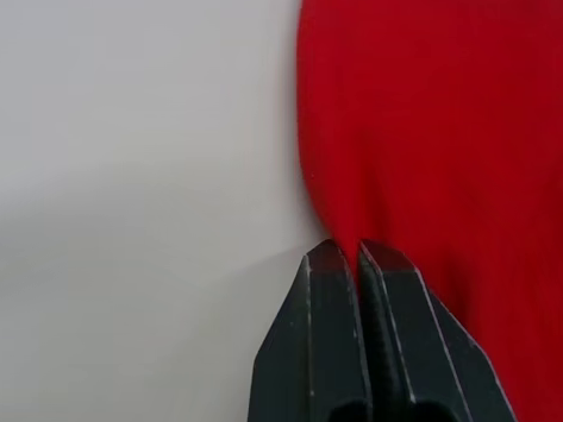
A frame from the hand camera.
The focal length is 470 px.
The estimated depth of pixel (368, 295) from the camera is 0.072 m.
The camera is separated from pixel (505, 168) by 0.110 m.
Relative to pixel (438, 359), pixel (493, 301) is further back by 0.031 m.
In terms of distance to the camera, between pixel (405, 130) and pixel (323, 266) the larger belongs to pixel (405, 130).
